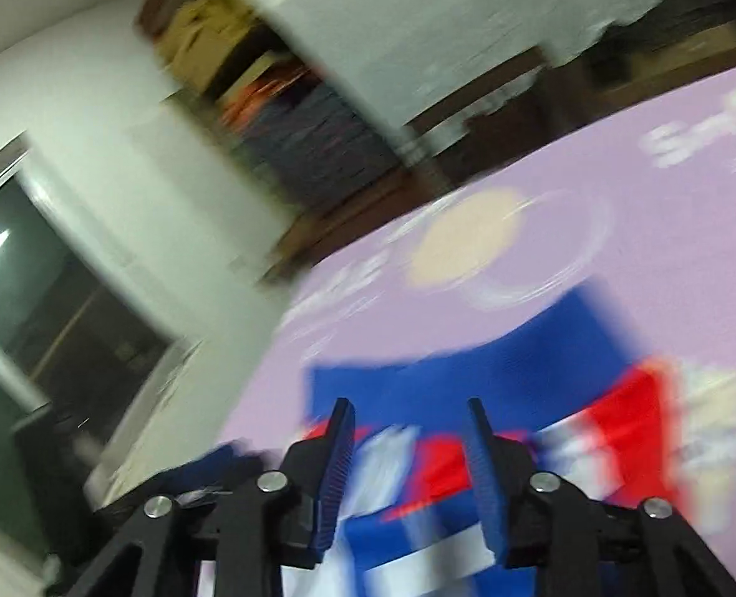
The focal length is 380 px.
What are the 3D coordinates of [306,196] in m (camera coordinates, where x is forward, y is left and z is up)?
(1.534, 0.258, 0.420)

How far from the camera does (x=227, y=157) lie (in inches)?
56.30

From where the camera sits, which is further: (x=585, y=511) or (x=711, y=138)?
(x=711, y=138)

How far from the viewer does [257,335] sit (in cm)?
141.3

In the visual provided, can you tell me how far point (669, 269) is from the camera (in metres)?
0.195

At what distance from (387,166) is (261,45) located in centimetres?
74.6

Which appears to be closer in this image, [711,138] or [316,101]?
[711,138]

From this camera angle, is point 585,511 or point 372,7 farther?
point 372,7

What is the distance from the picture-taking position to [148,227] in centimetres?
120.4

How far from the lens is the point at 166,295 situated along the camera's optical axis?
1221 mm

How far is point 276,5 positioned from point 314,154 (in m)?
0.622

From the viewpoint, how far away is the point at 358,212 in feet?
4.233

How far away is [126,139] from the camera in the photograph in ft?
3.813

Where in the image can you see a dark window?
[7, 330]

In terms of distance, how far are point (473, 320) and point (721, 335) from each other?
0.199 m

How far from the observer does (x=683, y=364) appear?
0.151 meters

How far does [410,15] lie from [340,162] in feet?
2.172

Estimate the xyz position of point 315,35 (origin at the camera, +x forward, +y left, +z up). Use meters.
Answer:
(0.872, 0.162, 0.723)
